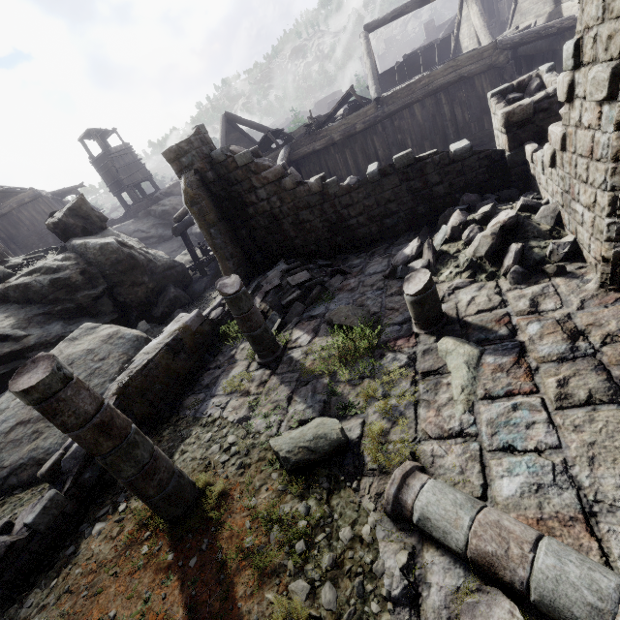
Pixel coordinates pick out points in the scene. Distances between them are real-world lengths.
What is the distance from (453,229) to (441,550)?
673cm

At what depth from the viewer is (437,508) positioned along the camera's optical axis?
3.32 m

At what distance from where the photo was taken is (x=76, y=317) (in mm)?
13328

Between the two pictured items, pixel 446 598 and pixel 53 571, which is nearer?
pixel 446 598

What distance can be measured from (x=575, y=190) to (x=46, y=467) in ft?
35.5

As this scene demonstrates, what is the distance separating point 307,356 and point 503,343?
12.8 ft

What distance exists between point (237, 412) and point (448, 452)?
4224 mm

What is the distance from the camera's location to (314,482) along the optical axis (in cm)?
454

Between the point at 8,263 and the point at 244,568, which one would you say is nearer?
the point at 244,568

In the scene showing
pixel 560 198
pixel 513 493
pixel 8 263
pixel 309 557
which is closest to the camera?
pixel 513 493

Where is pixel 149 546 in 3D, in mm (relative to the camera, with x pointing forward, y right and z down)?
(4629, -2394, 3537)

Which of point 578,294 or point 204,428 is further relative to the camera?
point 204,428

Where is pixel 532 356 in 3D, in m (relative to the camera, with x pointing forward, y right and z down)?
(4.66, 3.34, 0.71)

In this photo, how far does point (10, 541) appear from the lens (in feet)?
16.0

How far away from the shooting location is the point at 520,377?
4.48 m

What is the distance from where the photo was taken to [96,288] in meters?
13.6

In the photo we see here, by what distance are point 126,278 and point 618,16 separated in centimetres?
1610

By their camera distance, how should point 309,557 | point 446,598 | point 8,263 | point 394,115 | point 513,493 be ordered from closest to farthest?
1. point 446,598
2. point 513,493
3. point 309,557
4. point 394,115
5. point 8,263

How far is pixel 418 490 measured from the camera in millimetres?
3562

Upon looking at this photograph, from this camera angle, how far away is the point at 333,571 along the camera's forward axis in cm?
352

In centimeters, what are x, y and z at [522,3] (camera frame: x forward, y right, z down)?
(1509, 1035, -1493)

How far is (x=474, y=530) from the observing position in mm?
2998

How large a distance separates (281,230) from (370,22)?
13042 mm
